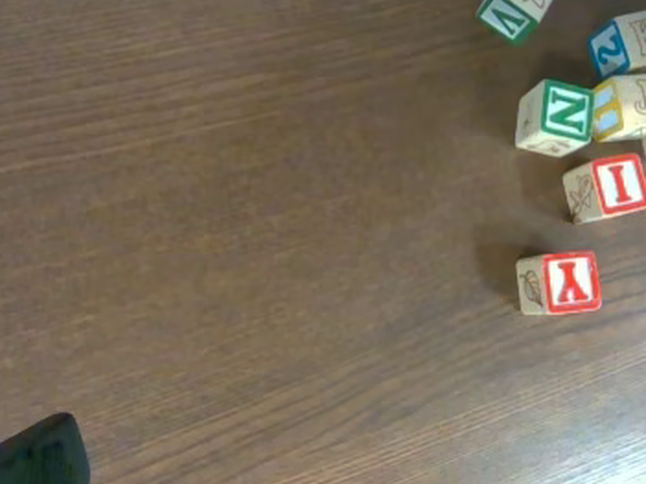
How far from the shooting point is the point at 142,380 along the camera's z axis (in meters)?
0.294

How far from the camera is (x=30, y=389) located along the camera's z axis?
28.9 cm

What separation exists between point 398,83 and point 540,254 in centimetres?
12.4

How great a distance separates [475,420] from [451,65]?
0.644 feet

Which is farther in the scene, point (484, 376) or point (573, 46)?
point (573, 46)

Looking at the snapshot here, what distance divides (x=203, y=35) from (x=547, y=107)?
0.606 ft

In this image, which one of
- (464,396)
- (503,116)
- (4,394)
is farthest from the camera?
(503,116)

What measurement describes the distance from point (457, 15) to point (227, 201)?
0.557 feet

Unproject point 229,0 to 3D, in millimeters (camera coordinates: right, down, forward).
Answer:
(-49, -129, 323)

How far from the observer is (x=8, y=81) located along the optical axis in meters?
0.305

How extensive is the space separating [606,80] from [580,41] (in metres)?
0.029

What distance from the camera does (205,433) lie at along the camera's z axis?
29.4cm

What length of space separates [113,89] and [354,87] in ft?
0.404

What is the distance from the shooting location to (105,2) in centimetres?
31.5

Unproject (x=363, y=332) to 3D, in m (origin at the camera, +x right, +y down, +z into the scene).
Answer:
(0.021, 0.046, 0.309)

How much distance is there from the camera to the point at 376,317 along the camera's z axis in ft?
1.018

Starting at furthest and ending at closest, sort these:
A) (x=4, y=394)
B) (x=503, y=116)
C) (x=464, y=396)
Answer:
(x=503, y=116)
(x=464, y=396)
(x=4, y=394)

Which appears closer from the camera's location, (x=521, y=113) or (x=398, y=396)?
(x=398, y=396)

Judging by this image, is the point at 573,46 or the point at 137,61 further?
the point at 573,46

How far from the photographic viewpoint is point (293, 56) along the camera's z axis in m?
0.323

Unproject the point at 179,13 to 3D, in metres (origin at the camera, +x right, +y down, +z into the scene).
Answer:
(-0.074, -0.120, 0.319)

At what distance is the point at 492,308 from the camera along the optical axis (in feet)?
1.043

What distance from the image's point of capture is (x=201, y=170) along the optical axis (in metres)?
0.310
